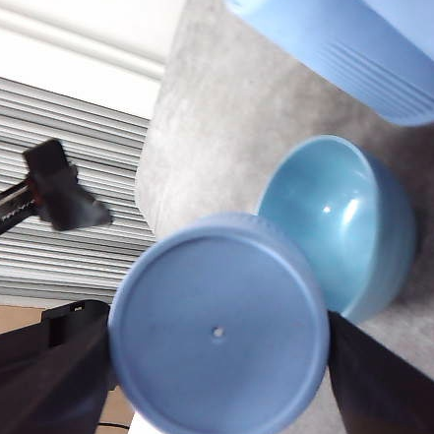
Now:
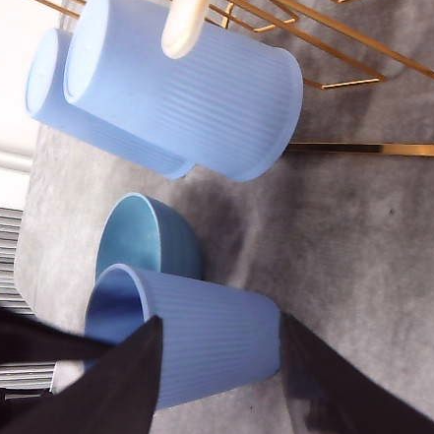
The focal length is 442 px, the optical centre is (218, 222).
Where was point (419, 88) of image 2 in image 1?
out of view
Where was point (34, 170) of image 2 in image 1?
[167, 79]
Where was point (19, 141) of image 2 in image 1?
[146, 42]
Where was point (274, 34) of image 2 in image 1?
out of view
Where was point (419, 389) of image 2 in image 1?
out of view
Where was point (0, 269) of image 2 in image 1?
[115, 174]
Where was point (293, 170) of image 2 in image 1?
out of view
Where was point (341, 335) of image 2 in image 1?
out of view
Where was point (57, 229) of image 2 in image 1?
[188, 151]
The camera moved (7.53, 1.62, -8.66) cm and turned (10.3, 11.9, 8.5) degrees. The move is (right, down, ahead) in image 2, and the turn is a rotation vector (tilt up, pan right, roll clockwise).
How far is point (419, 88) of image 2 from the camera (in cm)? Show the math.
Match in image 1: out of view, so can't triangulate
Depth by eye ≈ 23.4 cm
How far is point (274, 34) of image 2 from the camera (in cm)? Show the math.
Match in image 1: out of view, so can't triangulate
Depth by eye ≈ 33.3 cm
